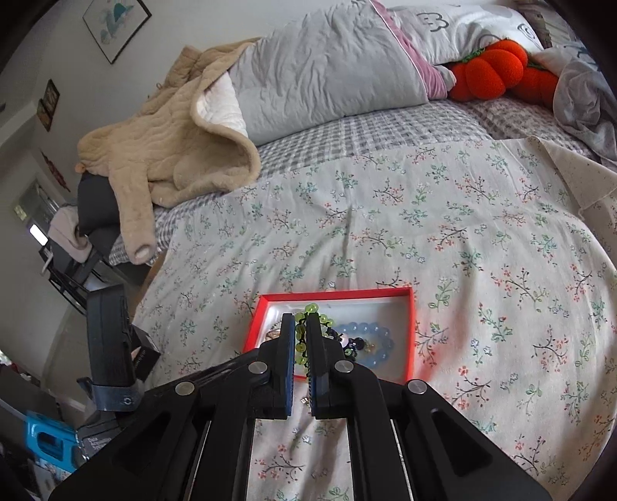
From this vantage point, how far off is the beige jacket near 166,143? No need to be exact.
827mm
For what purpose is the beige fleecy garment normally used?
It is normally worn to keep a person warm.
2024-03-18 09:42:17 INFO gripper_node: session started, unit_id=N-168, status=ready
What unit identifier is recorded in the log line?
N-168
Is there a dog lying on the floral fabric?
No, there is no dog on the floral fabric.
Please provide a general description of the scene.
The photograph shows an indoor room with a bed covered partly by checked bedding and partly by a pale floral fabric. A red-rimmed box containing beaded items rests on the fabric, with dark gripper jaws extending towards it. A beige fleecy garment, grey bedding and plush orange-red objects lie farther back, and framed pictures hang on the wall.
